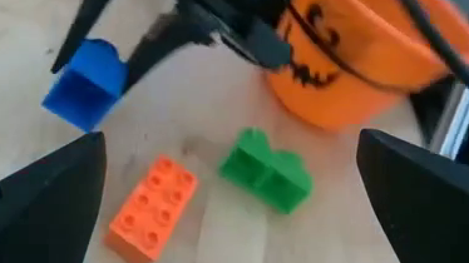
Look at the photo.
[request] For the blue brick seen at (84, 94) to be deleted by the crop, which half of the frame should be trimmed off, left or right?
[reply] left
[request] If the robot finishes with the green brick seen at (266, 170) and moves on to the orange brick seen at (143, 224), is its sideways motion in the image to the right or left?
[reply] left
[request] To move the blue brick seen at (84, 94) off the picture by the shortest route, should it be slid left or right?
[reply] left
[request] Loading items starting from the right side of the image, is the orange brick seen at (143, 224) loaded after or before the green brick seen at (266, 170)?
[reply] after
